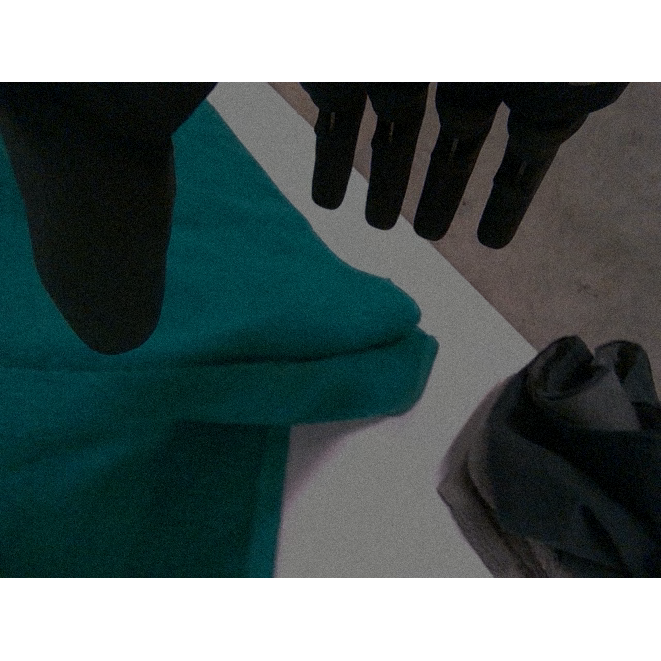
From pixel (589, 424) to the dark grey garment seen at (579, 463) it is 1.0 in.
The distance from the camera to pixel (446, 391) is 15.3 in.
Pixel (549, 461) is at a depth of 9.5 in.
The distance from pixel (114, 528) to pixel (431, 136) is 24.0 in.
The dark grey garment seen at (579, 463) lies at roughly 9.5 in from the camera.
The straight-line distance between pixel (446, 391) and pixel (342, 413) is 5.7 in.
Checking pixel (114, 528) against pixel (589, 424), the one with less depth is pixel (114, 528).
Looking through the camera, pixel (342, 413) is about 11.3 in away.
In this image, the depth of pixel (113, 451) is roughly 7.5 in.
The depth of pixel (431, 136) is 23.4 in.
